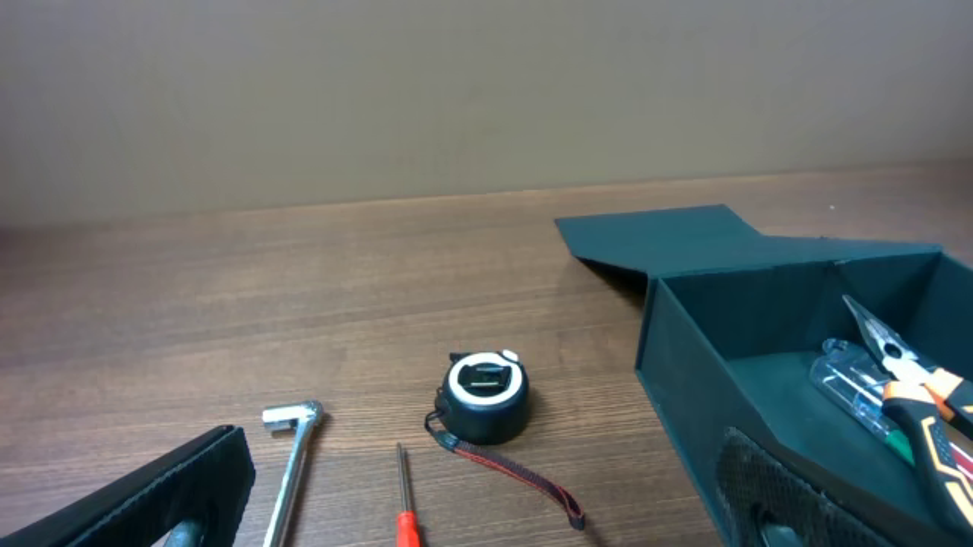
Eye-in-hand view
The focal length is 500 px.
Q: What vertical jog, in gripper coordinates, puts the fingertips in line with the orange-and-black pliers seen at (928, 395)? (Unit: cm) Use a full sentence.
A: The up/down move of the end effector in its own frame that lines it up with the orange-and-black pliers seen at (928, 395) is 9.8 cm down.
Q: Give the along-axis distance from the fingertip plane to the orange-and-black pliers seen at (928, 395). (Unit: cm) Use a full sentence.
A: The remaining forward travel before the fingers are even with the orange-and-black pliers seen at (928, 395) is 13.3 cm.
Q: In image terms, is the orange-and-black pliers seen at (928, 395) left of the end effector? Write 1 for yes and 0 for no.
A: 0
